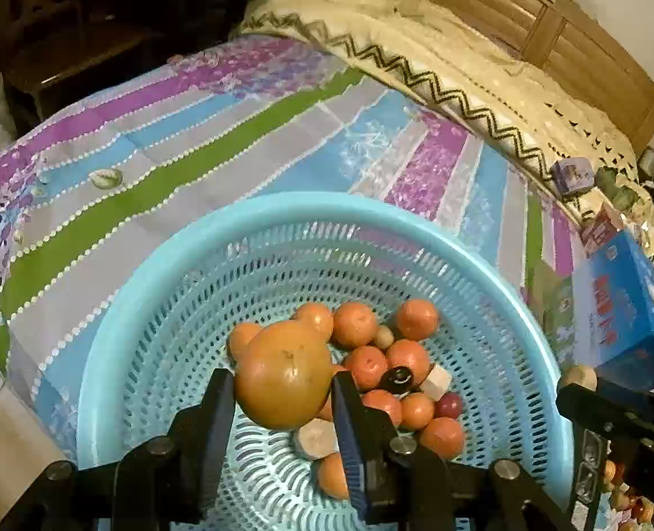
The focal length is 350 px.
Question: Taking 30 inches as the threshold, is the striped bedspread near 186,163 beyond it from the camera?
Answer: No

Question: Taking 10 inches as the threshold, is the spot at 352,108 beyond it from the camera?
Answer: Yes

Question: Taking 6 inches as the threshold, is the spot at 458,331 beyond it from the camera?
Answer: Yes

Question: Taking 30 inches as the threshold, is the spot at 342,127 beyond it from the camera?
Answer: No

Question: Taking 9 inches as the threshold, is the spot at 398,151 beyond it from the camera?
Answer: Yes

Question: Taking 4.6 inches as the threshold, is the spot at 356,377 beyond it from the camera?
Answer: Yes

Question: Which has the larger depth value, the spot at 165,155 or the spot at 69,45?
Answer: That would be the spot at 69,45.

Question: Can you measure the striped bedspread near 186,163 to the spot at 352,108? Report lengths in inches.
Answer: Roughly 12.8 inches in a straight line.

